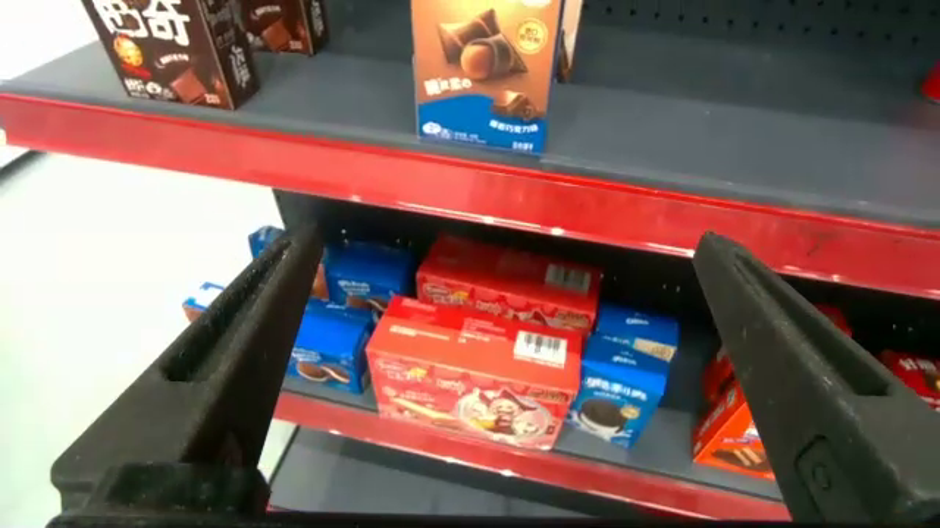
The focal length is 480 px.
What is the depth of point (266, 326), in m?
0.092
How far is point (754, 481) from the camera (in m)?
0.585
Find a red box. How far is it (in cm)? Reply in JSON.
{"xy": [475, 371], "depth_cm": 51.8}
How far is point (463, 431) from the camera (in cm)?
60.8
